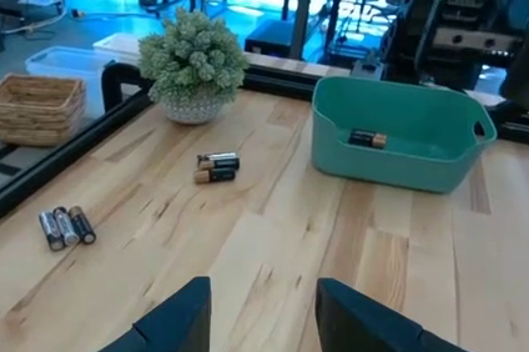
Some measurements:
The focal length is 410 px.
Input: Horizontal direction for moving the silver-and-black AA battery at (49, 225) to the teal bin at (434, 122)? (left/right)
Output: right
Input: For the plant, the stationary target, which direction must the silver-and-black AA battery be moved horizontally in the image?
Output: right
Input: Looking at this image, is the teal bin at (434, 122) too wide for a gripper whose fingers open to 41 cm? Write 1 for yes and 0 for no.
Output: 0
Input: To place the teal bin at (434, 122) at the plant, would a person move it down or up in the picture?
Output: up
